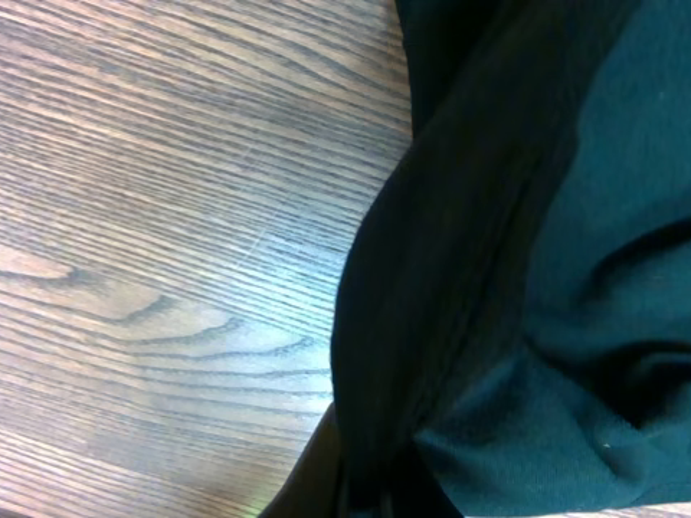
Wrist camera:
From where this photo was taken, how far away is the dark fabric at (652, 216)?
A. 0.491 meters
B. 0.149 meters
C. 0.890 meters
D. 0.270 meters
B. 0.149 meters

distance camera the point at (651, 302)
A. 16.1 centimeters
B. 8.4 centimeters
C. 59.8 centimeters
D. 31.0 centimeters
A. 16.1 centimeters

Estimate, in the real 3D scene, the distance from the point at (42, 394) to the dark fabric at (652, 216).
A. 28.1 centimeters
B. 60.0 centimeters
A. 28.1 centimeters

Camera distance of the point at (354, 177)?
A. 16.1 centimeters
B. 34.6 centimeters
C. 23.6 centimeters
A. 16.1 centimeters

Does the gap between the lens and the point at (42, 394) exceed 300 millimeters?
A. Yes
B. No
B. No

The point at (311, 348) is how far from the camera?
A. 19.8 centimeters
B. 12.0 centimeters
A. 19.8 centimeters

